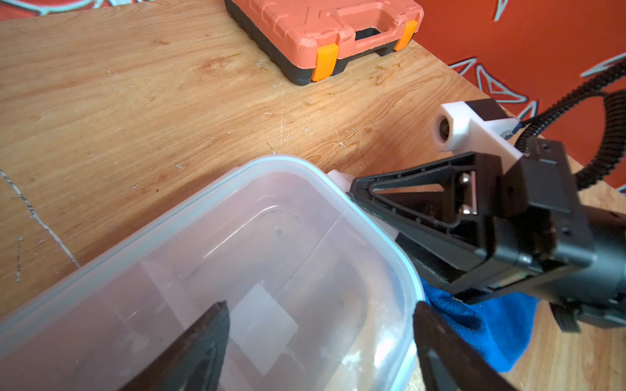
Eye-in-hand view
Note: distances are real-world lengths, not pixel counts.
For the log: distance between the point at <120, 67> and the point at <279, 90>? Answer: I'd say 7 inches.
What distance is the point at <279, 90> from the camera at? Answer: Maybe 11 inches.
How do the point at <394, 200> and the point at <497, 48> compare, which is closer to the camera? Answer: The point at <394, 200>.
which is nearer, the point at <407, 334> or the point at <102, 178> Answer: The point at <407, 334>, it seems.
Depth reading at the point at <317, 53>? Answer: Estimated at 10 inches.
